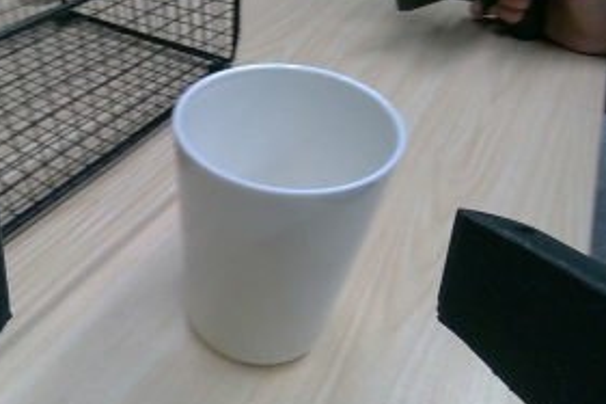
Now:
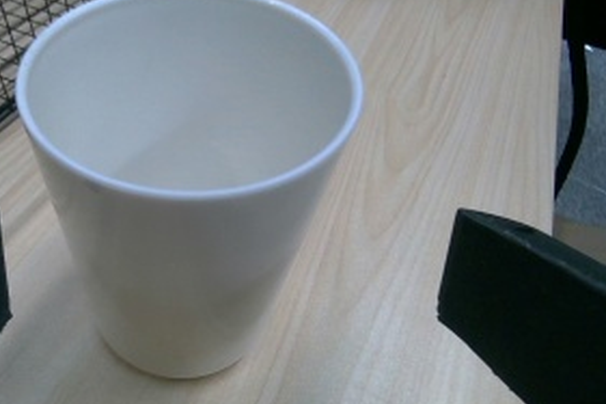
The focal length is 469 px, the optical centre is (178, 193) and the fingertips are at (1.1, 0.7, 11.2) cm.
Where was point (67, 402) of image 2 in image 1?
[165, 375]
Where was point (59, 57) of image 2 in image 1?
[191, 110]
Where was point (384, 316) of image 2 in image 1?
[429, 334]
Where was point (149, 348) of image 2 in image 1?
[236, 330]
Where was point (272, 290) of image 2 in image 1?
[332, 298]
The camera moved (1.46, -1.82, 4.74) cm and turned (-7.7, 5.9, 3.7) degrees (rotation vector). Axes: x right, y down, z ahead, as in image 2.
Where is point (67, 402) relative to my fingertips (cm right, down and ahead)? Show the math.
In image 1: (165, 375)
Lens distortion: small
Without the rotation = (165, 375) rotated by (7.7, -5.9, -3.7) degrees = (127, 309)
Shift in y = 309 - 402 = -93 px
Pixels from centre = 309 - 193 = 116 px
Depth = (focal length * move down - pixels from centre * move ahead) / shift = (469 * (-1.82) - 116 * 4.74) / (-93) = (-853.58 - 549.84) / (-93) = -1403.42 / (-93) = 15.1 cm
Right of the camera = (x - centre x) * depth / focal length = (67 - 178) * 15.1 / 469 = -3.6 cm
Down from the camera = (y - centre y) * depth / focal length = (402 - 193) * 15.1 / 469 = 6.7 cm
From the fingertips = (right, down, depth) - fingertips = (-3.6, 6.7, 15.1) - (1.1, 0.7, 11.2) = (-4.7, 6.0, 3.9) cm
Between the fingers? no
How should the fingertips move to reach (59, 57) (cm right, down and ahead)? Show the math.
In image 1: (191, 110)
Lens distortion: small
Without the rotation = (191, 110) rotated by (7.7, -5.9, -3.7) degrees = (135, 44)
Shift in x = 135 - 59 = 76 px
Pixels from centre = 135 - 178 = -43 px
Depth = (focal length * move right - pixels from centre * move ahead) / shift = (469 * 1.46 - (-43) * 4.74) / 76 = (684.74 - (-203.82)) / 76 = 888.56 / 76 = 11.7 cm
Right of the camera = (x - centre x) * depth / focal length = (59 - 178) * 11.7 / 469 = -3.0 cm
Down from the camera = (y - centre y) * depth / focal length = (57 - 193) * 11.7 / 469 = -3.4 cm
From the fingertips = (right, down, depth) - fingertips = (-3.0, -3.4, 11.7) - (1.1, 0.7, 11.2) = (-4.1, -4.1, 0.5) cm
Between the fingers? no
